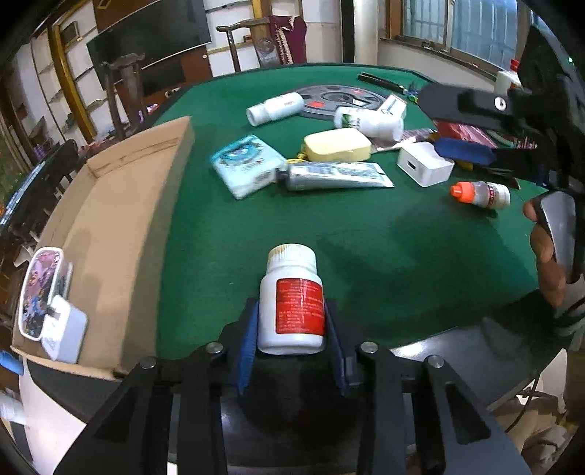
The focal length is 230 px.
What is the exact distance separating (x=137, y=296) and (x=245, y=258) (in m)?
0.081

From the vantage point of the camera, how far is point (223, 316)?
5.32 inches

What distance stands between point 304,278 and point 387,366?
0.185ft

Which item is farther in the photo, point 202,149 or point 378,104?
point 378,104

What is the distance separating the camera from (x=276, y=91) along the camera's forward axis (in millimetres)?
389

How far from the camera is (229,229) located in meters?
0.177

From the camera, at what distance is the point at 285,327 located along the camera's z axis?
9.2cm

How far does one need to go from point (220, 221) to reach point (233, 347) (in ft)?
0.415

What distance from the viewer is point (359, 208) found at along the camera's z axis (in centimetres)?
17.8

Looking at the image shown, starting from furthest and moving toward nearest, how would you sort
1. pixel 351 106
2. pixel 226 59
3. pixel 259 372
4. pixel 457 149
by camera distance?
pixel 226 59 → pixel 351 106 → pixel 457 149 → pixel 259 372

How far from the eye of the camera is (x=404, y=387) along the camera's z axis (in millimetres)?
63

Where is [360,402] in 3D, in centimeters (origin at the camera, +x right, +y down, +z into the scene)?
(3.8, 8.6, 9.8)

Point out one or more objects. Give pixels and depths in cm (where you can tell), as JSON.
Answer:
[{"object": "tissue pack", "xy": [247, 164], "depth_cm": 18.9}, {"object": "white pill bottle", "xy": [291, 303], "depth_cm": 9.9}, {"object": "flowery case", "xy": [40, 292]}, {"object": "grey tube", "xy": [335, 176], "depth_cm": 18.1}, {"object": "white plug", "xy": [68, 329]}, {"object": "orange cap", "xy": [465, 192], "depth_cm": 16.4}]

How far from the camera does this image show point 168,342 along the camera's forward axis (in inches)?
4.94

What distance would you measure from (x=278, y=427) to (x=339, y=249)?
0.123 metres

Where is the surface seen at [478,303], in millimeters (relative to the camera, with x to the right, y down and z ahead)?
(138, 42, 120)

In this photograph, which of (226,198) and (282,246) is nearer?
(282,246)

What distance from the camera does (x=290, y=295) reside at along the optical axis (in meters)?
0.101
